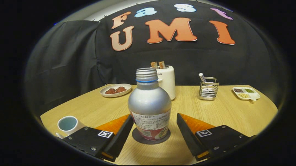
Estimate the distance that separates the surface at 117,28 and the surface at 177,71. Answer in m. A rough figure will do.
Somewhere around 0.75 m.
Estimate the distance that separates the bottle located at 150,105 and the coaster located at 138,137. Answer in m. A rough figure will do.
Somewhere around 0.15 m.
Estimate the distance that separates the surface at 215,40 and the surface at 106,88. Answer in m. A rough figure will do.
Somewhere around 0.89 m.
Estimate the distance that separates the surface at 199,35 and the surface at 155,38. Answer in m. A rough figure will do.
Somewhere around 0.33 m.
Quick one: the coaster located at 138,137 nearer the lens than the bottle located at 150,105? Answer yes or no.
No.
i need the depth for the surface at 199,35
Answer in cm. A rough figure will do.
That's 48 cm.
